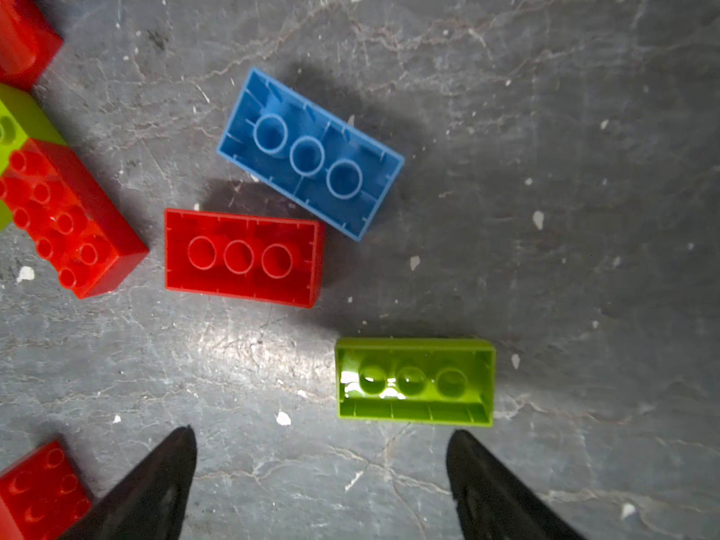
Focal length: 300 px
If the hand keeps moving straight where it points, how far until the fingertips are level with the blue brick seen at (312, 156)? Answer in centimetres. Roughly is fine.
6 centimetres
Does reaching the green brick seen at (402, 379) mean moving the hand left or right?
right
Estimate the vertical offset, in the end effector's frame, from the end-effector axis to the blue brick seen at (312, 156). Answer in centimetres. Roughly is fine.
up: 7 centimetres
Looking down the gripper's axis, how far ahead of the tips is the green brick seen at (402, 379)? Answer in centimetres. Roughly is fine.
3 centimetres
